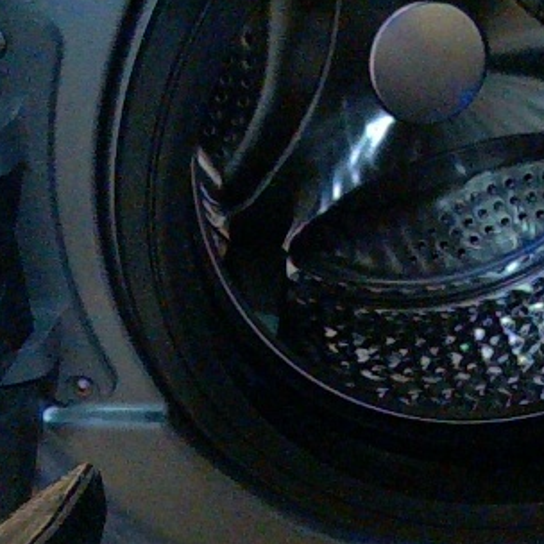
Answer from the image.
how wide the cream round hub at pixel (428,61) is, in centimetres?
Approx. 11.0cm.

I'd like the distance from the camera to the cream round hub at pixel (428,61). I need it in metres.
Approx. 0.660m.

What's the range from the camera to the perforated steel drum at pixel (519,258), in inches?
Approx. 29.4in.

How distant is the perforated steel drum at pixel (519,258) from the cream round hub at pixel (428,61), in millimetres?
Approx. 219mm.

